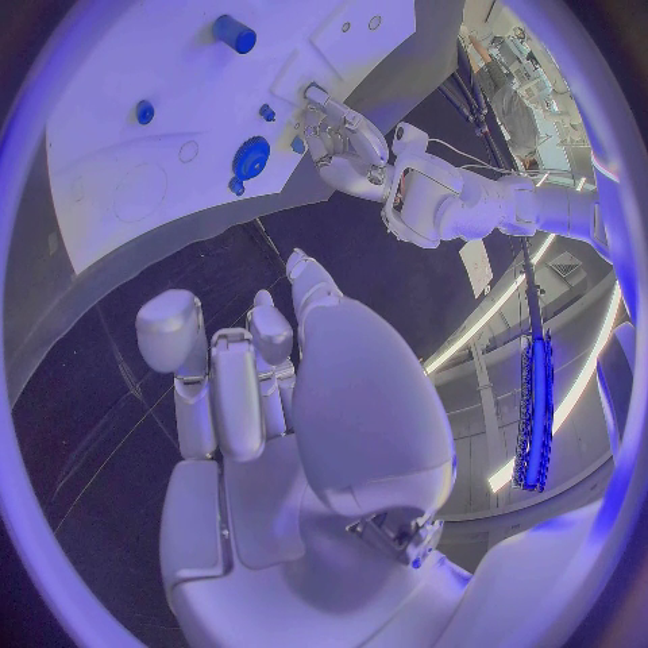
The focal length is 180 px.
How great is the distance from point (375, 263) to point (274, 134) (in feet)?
2.823

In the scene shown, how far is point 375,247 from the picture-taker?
3.129ft

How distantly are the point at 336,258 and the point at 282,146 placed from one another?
29.78 inches

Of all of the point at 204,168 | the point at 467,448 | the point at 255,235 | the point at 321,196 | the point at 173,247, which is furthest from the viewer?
the point at 467,448

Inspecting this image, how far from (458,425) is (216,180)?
3.149 metres

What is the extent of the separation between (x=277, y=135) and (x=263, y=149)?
37 millimetres

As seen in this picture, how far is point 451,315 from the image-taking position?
39.49 inches

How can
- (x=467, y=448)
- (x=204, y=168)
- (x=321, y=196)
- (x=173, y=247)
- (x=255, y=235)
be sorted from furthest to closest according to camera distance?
(x=467, y=448) → (x=255, y=235) → (x=321, y=196) → (x=173, y=247) → (x=204, y=168)

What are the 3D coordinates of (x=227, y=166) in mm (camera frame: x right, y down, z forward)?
(-127, -175, 198)

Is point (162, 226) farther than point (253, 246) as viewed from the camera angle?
No

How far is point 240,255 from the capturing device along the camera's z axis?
31.16 inches

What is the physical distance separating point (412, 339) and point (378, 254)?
0.485 m

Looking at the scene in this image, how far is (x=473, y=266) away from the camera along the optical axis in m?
0.912

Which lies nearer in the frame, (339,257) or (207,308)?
(207,308)

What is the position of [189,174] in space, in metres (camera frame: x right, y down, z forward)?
(-0.154, -0.142, 0.156)

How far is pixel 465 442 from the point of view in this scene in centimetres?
190.8

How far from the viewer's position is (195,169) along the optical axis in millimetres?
157

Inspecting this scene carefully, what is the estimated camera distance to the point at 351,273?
1.005 meters

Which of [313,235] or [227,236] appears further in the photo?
[313,235]

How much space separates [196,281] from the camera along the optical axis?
2.172ft

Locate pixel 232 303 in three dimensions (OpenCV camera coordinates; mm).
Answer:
(-387, -74, 761)

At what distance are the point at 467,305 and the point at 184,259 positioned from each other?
1.607 meters

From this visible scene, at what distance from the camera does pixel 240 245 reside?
31.11 inches
